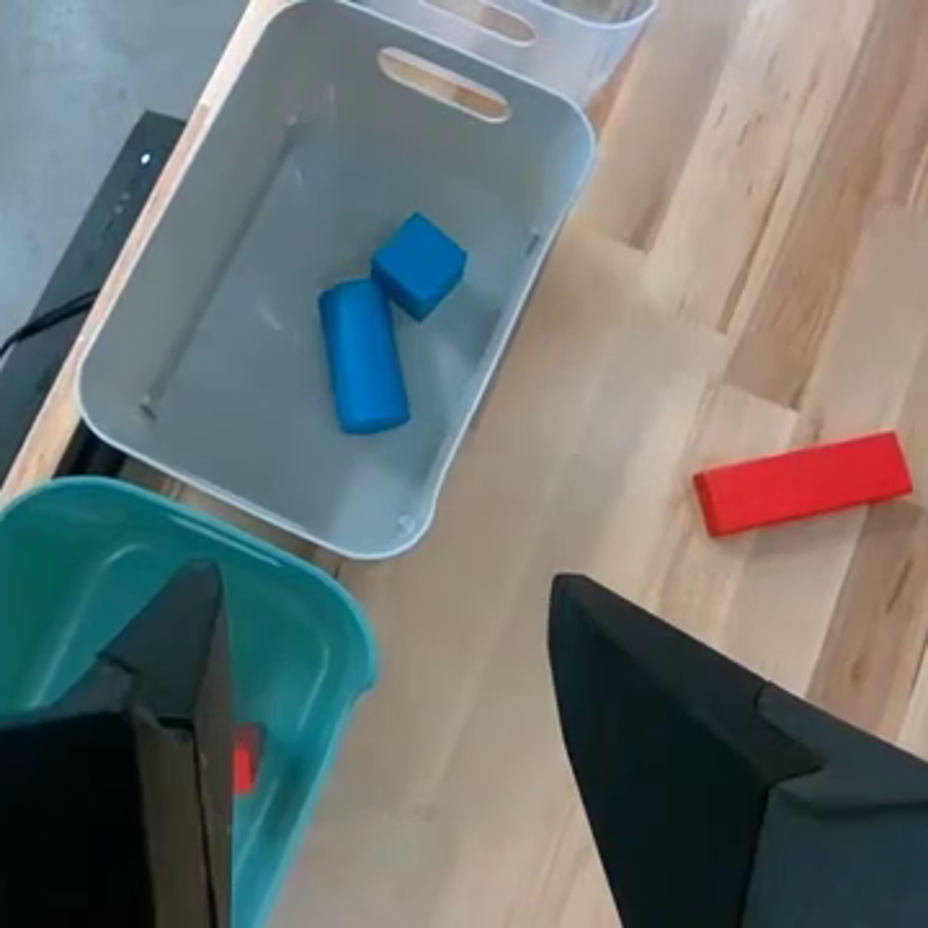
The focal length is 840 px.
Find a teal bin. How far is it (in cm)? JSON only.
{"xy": [81, 550], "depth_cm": 34.8}
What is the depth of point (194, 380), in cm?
37.4
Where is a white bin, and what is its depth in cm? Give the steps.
Pixel: (338, 153)
Edges: (172, 198), (503, 349)
Apparent span = sqrt((503 - 172)**2 + (349 - 198)**2) = 364 px
Real span ~ 15.5 cm
Distance from the camera = focal length * real span / apparent span = 840 * 15.5 / 364 = 35.8 cm
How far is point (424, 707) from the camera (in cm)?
35.5
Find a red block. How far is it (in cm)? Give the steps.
Pixel: (826, 478)
Edges: (702, 505), (903, 461)
Apparent span = sqrt((903 - 702)**2 + (505 - 461)**2) = 206 px
Real span ~ 9.2 cm
Distance from the camera = focal length * real span / apparent span = 840 * 9.2 / 206 = 37.5 cm
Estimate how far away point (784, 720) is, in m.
0.07
